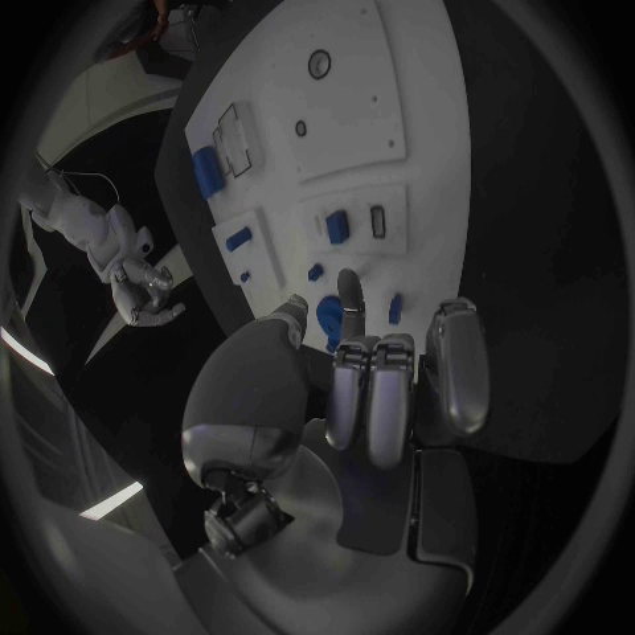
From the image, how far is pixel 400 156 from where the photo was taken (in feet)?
0.347

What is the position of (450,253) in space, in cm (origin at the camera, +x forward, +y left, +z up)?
(12.8, -11.2, 4.5)

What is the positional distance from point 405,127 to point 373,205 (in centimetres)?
5.9

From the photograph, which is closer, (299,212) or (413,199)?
(413,199)

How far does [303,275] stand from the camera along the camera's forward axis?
0.250 m

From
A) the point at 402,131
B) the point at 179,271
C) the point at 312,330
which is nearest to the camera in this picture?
the point at 402,131

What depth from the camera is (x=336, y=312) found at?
0.233 metres

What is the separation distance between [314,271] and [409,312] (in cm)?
11.8

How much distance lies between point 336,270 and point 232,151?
0.595 ft

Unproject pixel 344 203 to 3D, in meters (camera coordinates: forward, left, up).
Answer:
(0.153, -0.022, 0.085)

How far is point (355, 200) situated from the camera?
0.145 metres

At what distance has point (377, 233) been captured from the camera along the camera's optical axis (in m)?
0.151

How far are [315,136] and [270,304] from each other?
10.21 inches

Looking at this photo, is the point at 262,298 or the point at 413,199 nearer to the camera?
the point at 413,199

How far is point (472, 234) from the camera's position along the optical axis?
11.2 centimetres

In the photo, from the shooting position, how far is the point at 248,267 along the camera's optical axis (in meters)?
0.293

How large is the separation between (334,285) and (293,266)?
6.6cm

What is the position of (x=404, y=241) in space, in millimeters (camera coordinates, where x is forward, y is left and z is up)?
(141, -72, 53)

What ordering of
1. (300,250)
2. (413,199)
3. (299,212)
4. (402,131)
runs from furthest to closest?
(300,250), (299,212), (413,199), (402,131)

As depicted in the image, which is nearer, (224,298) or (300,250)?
(300,250)

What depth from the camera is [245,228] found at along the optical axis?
0.236m

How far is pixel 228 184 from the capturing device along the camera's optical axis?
0.228 metres

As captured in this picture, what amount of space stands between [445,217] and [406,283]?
2.60 inches
